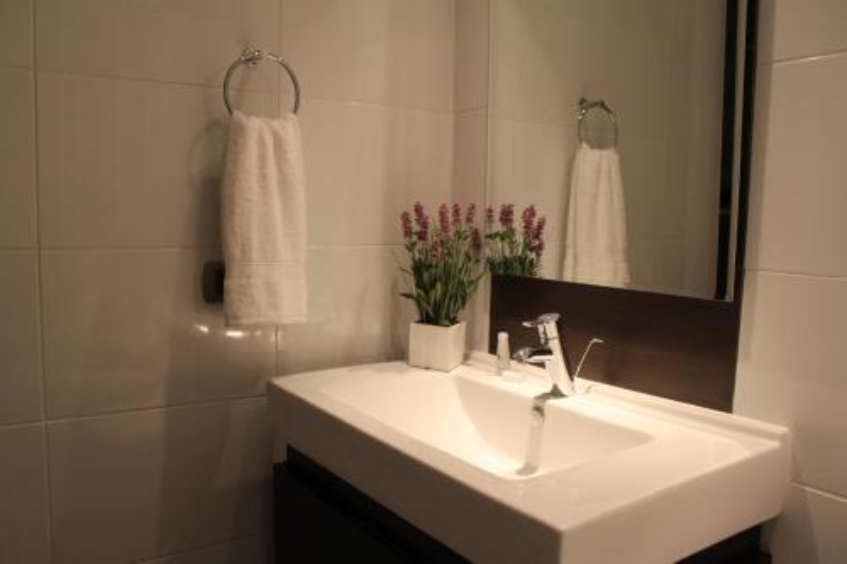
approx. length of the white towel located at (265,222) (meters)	0.4
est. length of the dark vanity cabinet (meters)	0.8
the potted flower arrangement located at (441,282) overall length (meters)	0.3
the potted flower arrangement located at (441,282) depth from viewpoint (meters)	2.0
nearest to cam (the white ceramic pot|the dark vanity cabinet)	dark vanity cabinet
